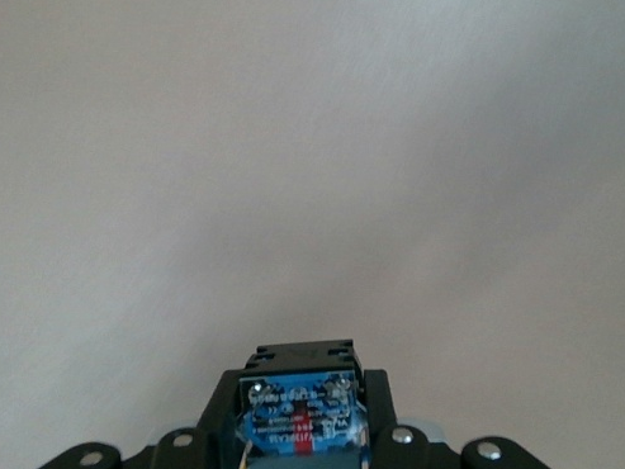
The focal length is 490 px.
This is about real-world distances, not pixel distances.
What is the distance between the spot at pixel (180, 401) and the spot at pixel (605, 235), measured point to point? roughly 27.9 centimeters
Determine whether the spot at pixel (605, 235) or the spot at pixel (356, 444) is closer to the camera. I'd say the spot at pixel (356, 444).
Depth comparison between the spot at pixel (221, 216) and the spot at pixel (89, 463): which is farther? The spot at pixel (221, 216), by depth.
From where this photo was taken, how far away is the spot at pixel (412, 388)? About 30.6 centimeters.
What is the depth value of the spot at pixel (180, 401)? About 31.7 centimeters.
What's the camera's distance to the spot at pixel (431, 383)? Roughly 30.5 centimeters.
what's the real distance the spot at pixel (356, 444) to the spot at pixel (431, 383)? 18.2 centimeters or so.
